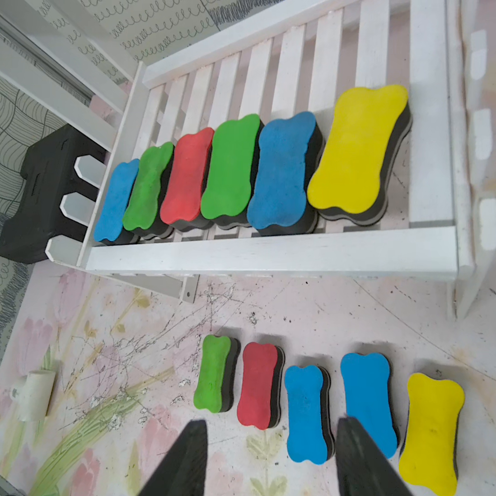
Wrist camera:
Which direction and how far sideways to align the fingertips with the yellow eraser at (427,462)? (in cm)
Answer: 11.0 cm right
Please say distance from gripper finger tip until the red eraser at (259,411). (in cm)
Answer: about 20.4 cm
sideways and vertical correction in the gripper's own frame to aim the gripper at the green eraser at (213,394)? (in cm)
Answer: 5.7 cm left / 16.3 cm down
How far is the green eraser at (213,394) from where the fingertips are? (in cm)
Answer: about 23.3 cm
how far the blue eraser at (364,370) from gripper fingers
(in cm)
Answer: about 17.6 cm
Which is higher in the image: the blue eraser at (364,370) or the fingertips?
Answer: the blue eraser at (364,370)
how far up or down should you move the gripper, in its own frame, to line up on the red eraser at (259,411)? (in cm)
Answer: 15.4 cm down
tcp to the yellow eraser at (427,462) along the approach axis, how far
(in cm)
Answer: about 6.9 cm
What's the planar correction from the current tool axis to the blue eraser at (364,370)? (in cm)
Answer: 7.8 cm right / 9.8 cm down
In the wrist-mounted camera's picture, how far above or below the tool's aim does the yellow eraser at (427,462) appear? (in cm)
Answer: 12.3 cm down
